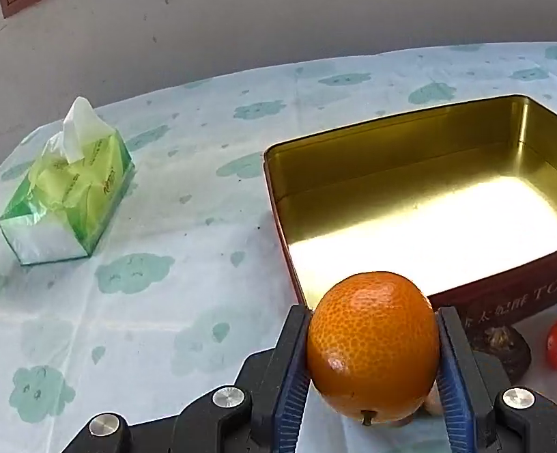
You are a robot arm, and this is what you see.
Is point (547, 258) in excess of 10 inches from the lens?
=> No.
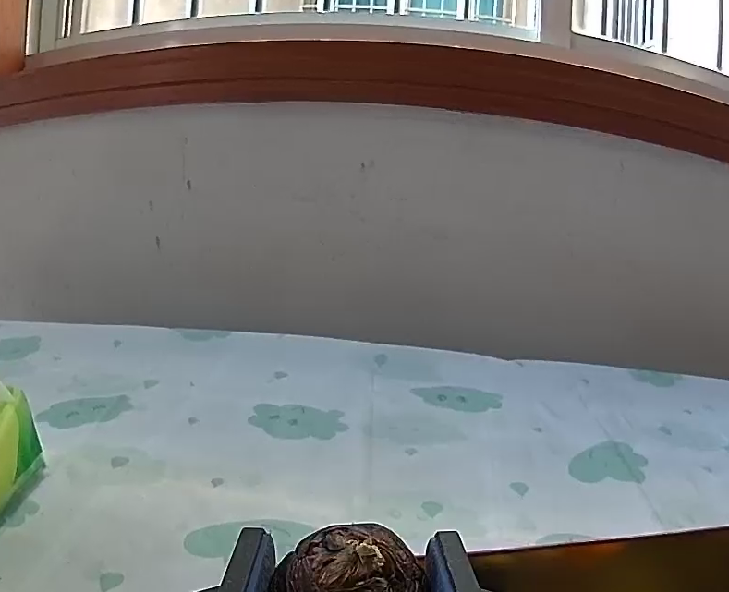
Is point (712, 116) in excess of 43 inches from the lens?
=> No.
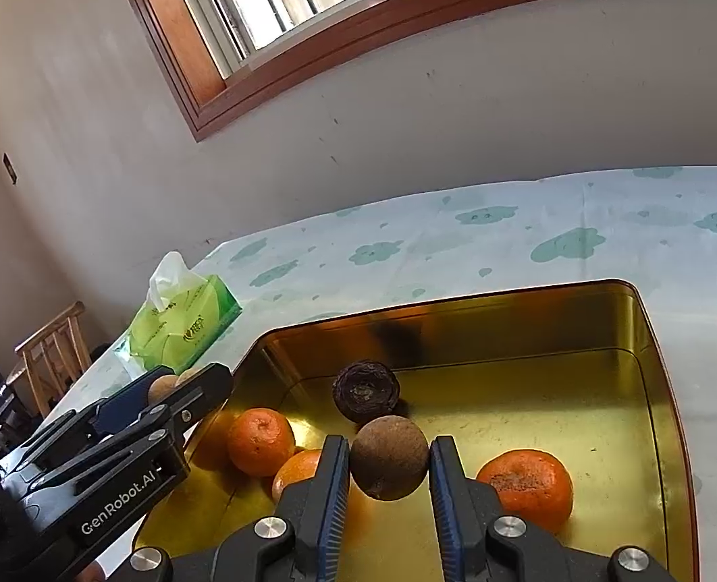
Is point (165, 228) in excess of 19 inches from the lens?
=> Yes.
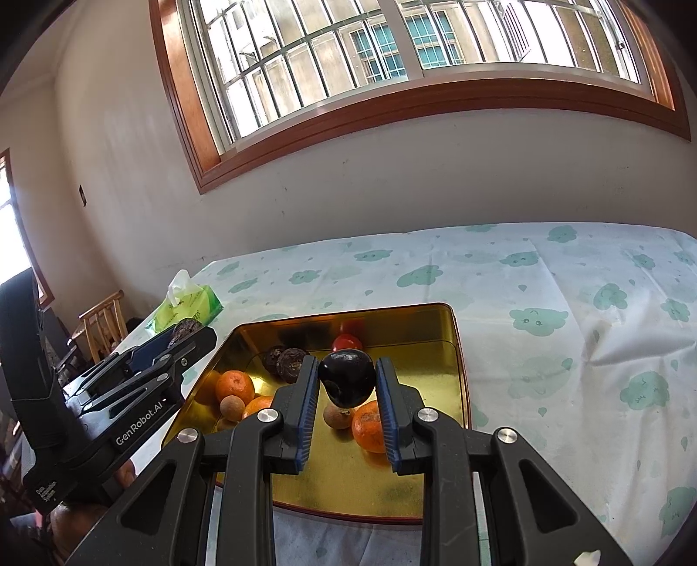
Is point (519, 346) in excess of 20 inches from the lens?
=> No.
